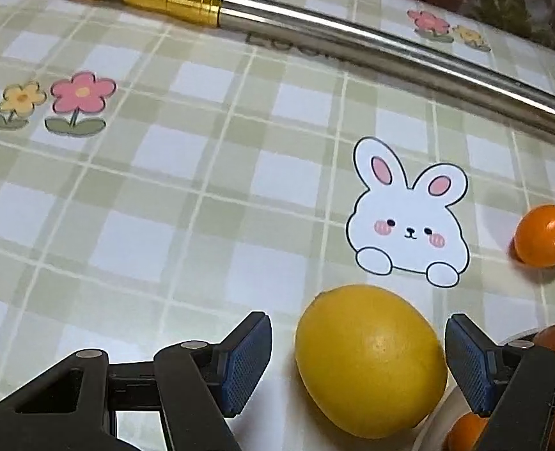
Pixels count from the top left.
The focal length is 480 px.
Need depth of pixel [197, 419] from the camera. Use inches.
Answer:
3.0
Tell me how far into the scene pixel [380, 80] sits, measured from the camera. Use inches.
Answer:
12.4
Camera distance of pixel [323, 37], in inches?
Answer:
12.0
